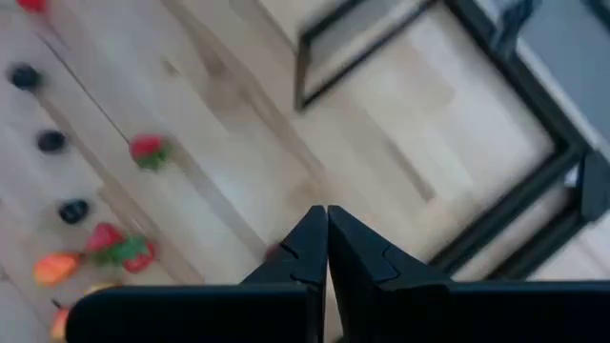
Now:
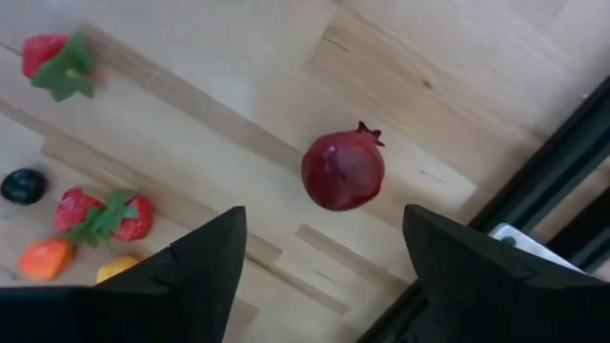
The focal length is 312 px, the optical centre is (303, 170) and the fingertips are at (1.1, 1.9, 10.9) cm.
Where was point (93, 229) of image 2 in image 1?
[113, 254]
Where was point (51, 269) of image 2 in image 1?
[55, 276]
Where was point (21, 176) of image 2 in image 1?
[77, 204]
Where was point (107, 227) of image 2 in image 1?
[125, 256]
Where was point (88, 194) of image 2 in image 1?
[114, 230]
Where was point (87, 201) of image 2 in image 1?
[114, 234]
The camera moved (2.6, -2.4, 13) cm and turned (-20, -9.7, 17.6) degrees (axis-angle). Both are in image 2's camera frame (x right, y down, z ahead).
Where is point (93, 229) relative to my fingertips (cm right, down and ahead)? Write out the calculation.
In image 1: (113, 254)
Lens distortion: small
With the camera's turn undone = (113, 254) rotated by (20, 9.7, -17.6) degrees = (200, 182)
Disparity in x = 200 - 93 = 107 px
Pixels from centre = 200 - 303 = -103 px
Depth = (focal length · move right - pixels from centre · move ahead) / disparity = (312 · 2.6 - (-103) · 13) / 107 = (811.2 - (-1339)) / 107 = 2150.2 / 107 = 20.1 cm
Right of the camera ≈ -13.7 cm
Down from the camera ≈ 3.8 cm
From the fingertips = (right, down, depth) - fingertips = (-13.7, 3.8, 20.1) - (1.1, 1.9, 10.9) = (-14.8, 1.9, 9.2) cm
Is that point where the fingertips would close? no
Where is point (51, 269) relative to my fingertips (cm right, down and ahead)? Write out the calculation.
In image 1: (55, 276)
Lens distortion: small
With the camera's turn undone = (55, 276) rotated by (20, 9.7, -17.6) degrees = (166, 210)
Disparity in x = 166 - 51 = 115 px
Pixels from centre = 166 - 303 = -137 px
Depth = (focal length · move right - pixels from centre · move ahead) / disparity = (312 · 2.6 - (-137) · 13) / 115 = (811.2 - (-1781)) / 115 = 2592.2 / 115 = 22.5 cm
Right of the camera ≈ -18.4 cm
Down from the camera ≈ 7.2 cm
From the fingertips = (right, down, depth) - fingertips = (-18.4, 7.2, 22.5) - (1.1, 1.9, 10.9) = (-19.5, 5.3, 11.6) cm
Is that point where the fingertips would close? no
